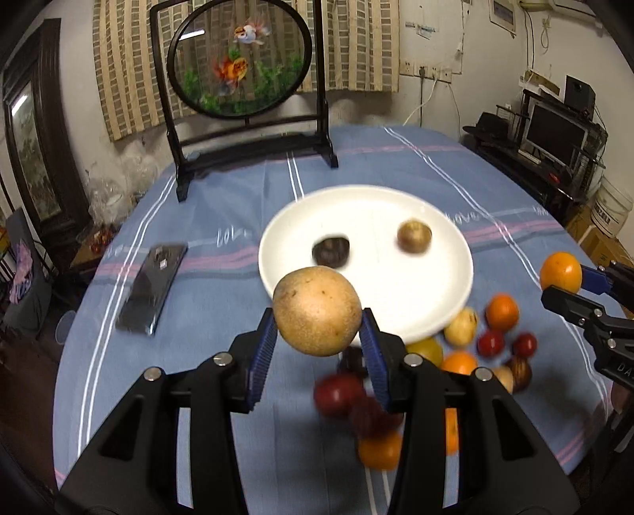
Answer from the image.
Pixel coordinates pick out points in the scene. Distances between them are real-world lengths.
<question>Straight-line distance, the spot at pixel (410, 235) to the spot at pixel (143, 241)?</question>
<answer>about 41.6 cm</answer>
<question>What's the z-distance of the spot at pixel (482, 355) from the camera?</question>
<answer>about 18.6 cm</answer>
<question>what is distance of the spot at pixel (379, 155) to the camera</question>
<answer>about 52.2 cm</answer>
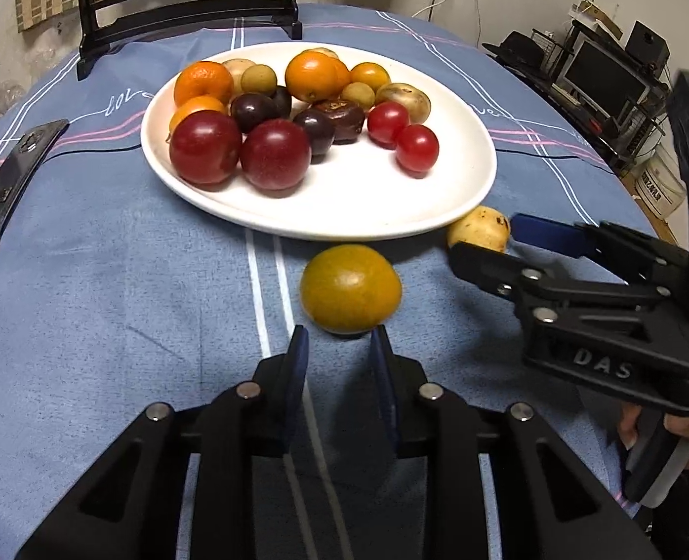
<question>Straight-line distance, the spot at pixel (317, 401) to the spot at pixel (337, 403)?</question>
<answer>about 0.8 cm</answer>
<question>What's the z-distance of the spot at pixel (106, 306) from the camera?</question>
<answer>about 11.7 cm</answer>
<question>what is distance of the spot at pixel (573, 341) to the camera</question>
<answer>about 7.6 cm</answer>
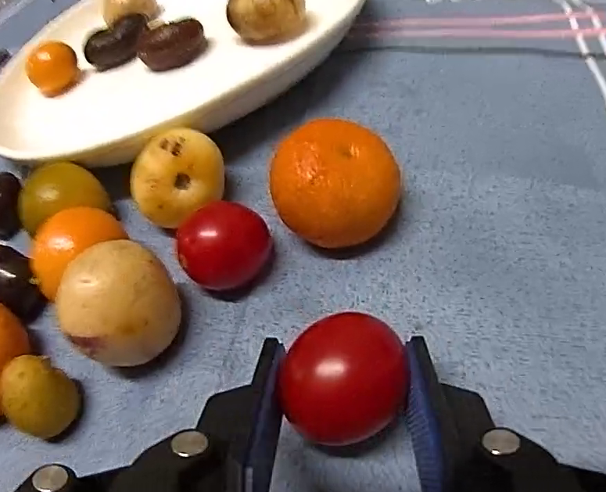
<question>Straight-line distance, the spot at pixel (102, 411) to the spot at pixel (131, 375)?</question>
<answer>about 1.6 cm</answer>
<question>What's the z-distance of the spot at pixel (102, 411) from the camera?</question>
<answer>about 14.3 cm</answer>
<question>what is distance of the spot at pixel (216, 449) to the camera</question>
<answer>about 7.7 cm</answer>
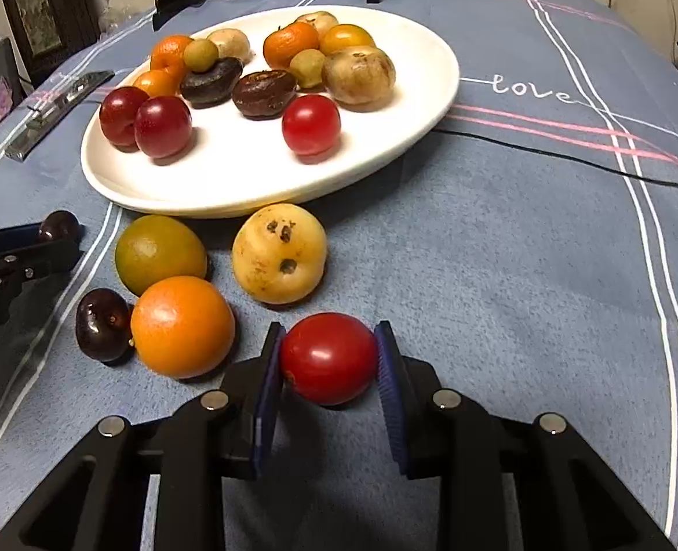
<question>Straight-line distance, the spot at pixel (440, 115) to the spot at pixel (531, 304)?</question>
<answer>about 9.4 cm</answer>
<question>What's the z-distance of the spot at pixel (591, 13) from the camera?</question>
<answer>about 30.4 cm</answer>
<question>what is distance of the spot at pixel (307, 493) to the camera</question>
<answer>about 10.4 cm</answer>
